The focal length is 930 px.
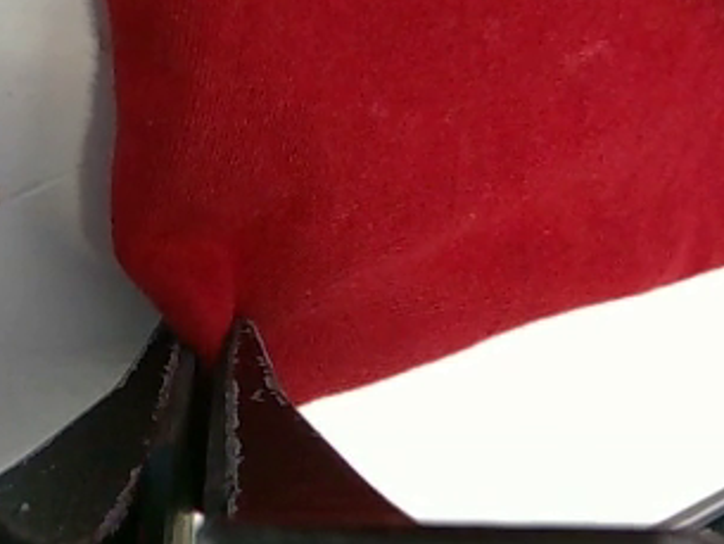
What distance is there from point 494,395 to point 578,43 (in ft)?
0.329

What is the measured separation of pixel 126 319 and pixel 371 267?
0.142 feet

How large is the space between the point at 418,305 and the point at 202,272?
54 millimetres

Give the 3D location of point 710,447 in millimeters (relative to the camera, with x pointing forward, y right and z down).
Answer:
(397, 140, 70)

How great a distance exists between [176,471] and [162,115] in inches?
2.06

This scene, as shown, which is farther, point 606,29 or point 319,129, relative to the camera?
point 606,29

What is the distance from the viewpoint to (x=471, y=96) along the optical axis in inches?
6.24

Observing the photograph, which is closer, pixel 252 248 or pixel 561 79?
pixel 252 248

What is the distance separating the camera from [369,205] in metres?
0.152

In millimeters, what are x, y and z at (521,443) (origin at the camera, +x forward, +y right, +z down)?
(267, 43, 47)

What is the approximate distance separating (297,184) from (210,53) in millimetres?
27

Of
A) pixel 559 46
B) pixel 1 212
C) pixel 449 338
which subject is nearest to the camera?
pixel 1 212

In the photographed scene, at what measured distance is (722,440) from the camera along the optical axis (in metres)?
0.403

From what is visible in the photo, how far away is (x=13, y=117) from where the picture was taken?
110mm

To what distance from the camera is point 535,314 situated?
0.680 feet

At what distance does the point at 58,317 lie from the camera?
131 mm

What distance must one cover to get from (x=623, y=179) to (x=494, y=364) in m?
0.056

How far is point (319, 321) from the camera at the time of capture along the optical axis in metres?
0.163

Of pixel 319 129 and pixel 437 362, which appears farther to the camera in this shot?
pixel 437 362

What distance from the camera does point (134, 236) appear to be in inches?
5.08

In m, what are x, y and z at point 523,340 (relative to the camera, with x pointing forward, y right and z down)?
(0.235, 0.039, 0.017)

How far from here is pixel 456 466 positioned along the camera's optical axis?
0.814 ft

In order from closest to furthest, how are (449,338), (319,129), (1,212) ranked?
(1,212)
(319,129)
(449,338)
